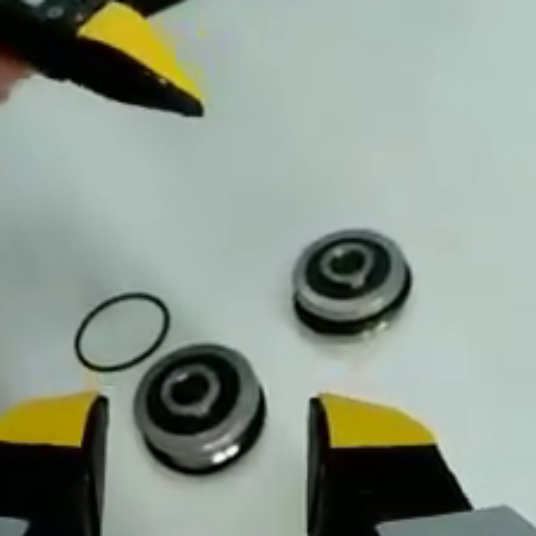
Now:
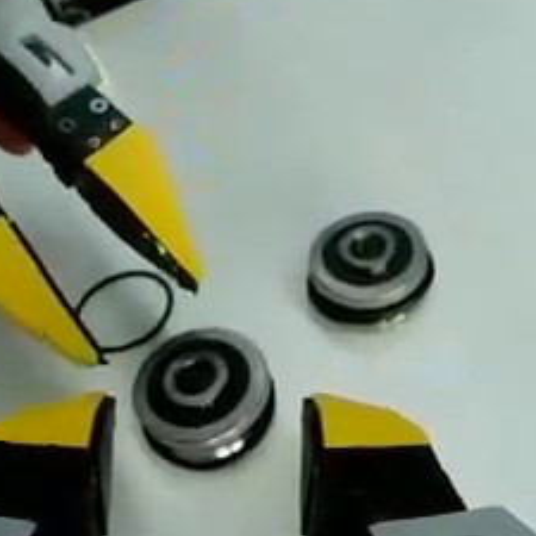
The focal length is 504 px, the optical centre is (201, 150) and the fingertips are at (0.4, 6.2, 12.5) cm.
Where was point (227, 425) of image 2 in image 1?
[220, 432]
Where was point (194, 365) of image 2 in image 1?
[187, 379]
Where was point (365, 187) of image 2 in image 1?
[349, 201]
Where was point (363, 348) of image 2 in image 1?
[347, 357]
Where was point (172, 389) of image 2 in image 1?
[169, 400]
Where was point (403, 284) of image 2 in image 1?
[382, 296]
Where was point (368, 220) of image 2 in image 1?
[347, 237]
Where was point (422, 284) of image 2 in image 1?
[401, 295]
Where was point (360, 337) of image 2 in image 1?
[344, 346]
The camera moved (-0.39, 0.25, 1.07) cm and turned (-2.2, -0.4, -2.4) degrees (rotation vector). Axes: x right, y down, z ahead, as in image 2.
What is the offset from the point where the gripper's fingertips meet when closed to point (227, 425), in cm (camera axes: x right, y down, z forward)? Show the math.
Match in image 1: (220, 432)
Lens distortion: too large to triangulate
Depth by eye ≈ 12.2 cm
Right of the camera ≈ 0.7 cm
Down from the camera ≈ 7.5 cm
Offset = (right, down, depth) − fingertips = (0.7, 7.5, 12.2) − (0.4, 6.2, 12.5) = (0.3, 1.3, -0.3) cm
Is that point where the fingertips would close? maybe
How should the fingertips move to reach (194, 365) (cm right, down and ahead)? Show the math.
Match in image 1: (187, 379)
Lens distortion: large, but it mostly cancels out here
Without the rotation = (187, 379) rotated by (2.2, 0.4, 2.4) degrees = (182, 355)
Disparity in x = 182 − 194 = -12 px
Pixels from centre = 182 − 201 = -19 px
Depth = (focal length × move right − pixels from centre × move ahead) / disparity = (504 × (-0.39) − (-19) × 1.07) / (-12) = (-196.56 − (-20.33)) / (-12) = -176.23 / (-12) = 14.7 cm
Right of the camera ≈ -0.2 cm
Down from the camera ≈ 6.8 cm
Offset = (right, down, depth) − fingertips = (-0.2, 6.8, 14.7) − (0.4, 6.2, 12.5) = (-0.6, 0.6, 2.2) cm
Is that point where the fingertips would close? no
